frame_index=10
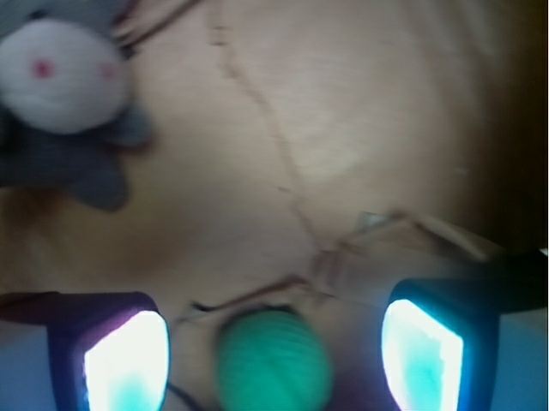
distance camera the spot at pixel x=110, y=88 7.0 cm.
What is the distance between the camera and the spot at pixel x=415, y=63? 10.7 cm.
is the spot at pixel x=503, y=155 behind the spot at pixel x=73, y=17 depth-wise Yes.
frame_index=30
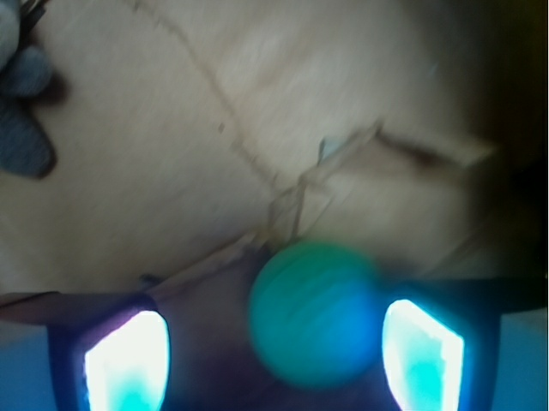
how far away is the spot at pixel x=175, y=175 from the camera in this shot 10.2 cm.
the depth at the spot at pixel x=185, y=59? 9.3 cm.
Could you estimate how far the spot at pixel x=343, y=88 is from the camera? 10.0 cm.
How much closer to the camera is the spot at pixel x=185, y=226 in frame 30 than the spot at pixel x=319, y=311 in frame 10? 2.1 cm.
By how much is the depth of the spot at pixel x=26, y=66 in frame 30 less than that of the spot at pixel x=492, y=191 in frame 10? 4.4 cm.
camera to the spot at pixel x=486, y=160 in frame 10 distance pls 11.5 cm.
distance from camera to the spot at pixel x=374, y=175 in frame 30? 10.8 cm.
